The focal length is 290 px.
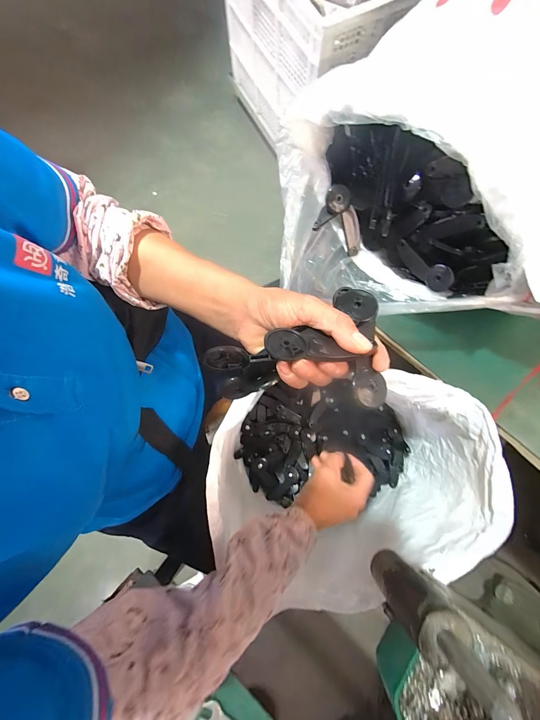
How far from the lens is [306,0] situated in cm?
59.9

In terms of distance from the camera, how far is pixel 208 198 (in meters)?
1.25

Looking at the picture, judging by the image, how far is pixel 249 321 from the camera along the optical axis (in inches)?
10.47

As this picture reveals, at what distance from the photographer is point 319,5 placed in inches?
24.16

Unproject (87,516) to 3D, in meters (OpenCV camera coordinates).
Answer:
(-0.149, 0.128, 0.241)

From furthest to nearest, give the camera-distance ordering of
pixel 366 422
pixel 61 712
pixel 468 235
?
pixel 366 422 > pixel 468 235 > pixel 61 712

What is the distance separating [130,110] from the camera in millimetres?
1164

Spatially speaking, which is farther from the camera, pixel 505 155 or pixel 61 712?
pixel 505 155

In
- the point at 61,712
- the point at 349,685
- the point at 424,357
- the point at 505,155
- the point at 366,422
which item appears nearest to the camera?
the point at 61,712

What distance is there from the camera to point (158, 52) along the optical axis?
104.2 cm

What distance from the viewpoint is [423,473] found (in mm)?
560

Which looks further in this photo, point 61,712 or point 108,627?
point 108,627

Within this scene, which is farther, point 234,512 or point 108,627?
point 234,512

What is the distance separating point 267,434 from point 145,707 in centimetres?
45.5

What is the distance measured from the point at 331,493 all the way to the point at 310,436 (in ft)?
0.85

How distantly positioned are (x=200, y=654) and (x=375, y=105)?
50.2 centimetres

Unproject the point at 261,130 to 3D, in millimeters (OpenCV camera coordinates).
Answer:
(-30, -841, 1080)

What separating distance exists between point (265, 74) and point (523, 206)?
3.229ft

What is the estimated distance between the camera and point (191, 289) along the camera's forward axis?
0.28 meters

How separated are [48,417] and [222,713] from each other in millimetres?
416

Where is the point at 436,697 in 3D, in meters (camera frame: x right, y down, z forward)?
(0.156, 0.317, 0.277)

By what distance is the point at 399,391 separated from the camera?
0.40 m

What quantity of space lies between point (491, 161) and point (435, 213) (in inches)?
4.35
